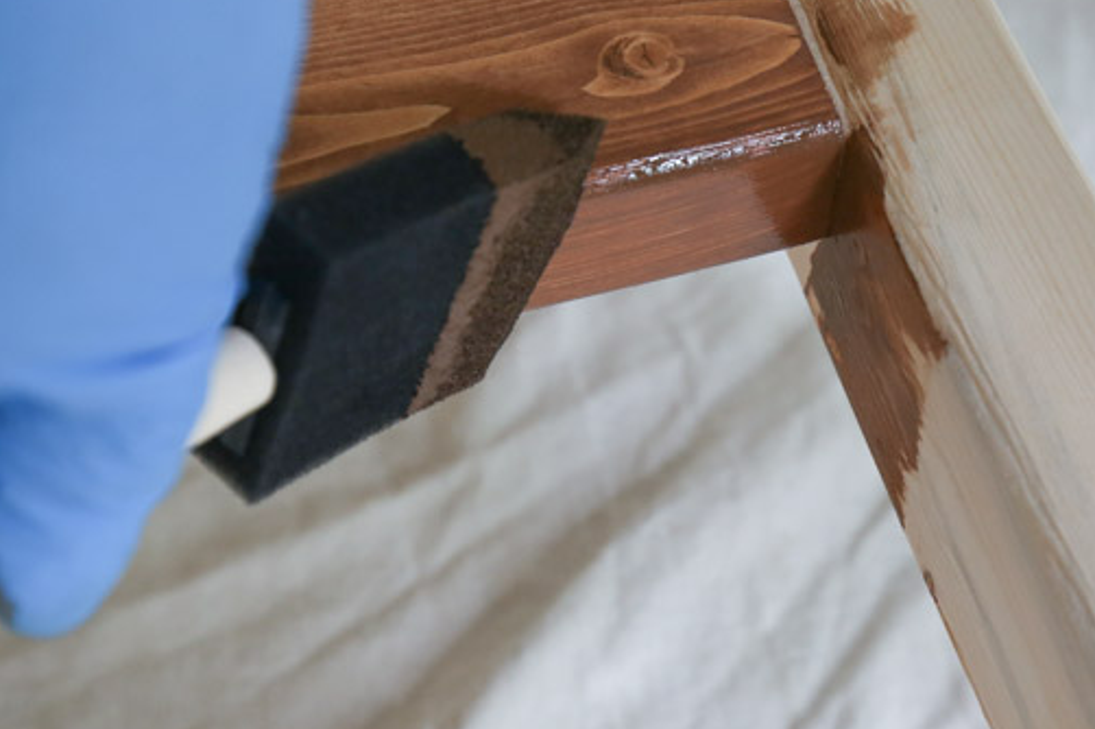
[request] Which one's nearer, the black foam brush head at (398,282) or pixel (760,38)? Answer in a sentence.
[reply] The nearer one is the black foam brush head at (398,282).
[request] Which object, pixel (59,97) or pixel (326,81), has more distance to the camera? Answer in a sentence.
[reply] Pixel (326,81) is deeper.
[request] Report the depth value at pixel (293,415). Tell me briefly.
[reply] 376 mm.
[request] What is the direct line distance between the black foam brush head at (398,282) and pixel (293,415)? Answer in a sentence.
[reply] I'd say 35 mm.
